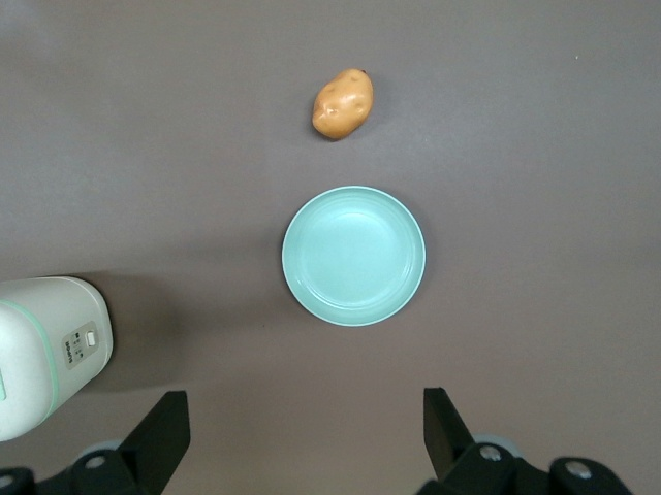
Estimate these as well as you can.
How far is the rice cooker near (51, 355) from me, looking through this camera in centimeters? Just the number.
45.1
is the camera less than 31 cm away from the green plate near (354, 256)
True or false?
False.
Estimate the distance that separates the rice cooker near (51, 355) and pixel (260, 211). Report lengths in centimeters. Just the number.
30.4
Does the camera see pixel (426, 419) from a shorter distance than pixel (260, 211)? True or false?
True.
I'd like the distance from the camera to pixel (269, 112). Report lengths in centimeters. Just the number.
54.9
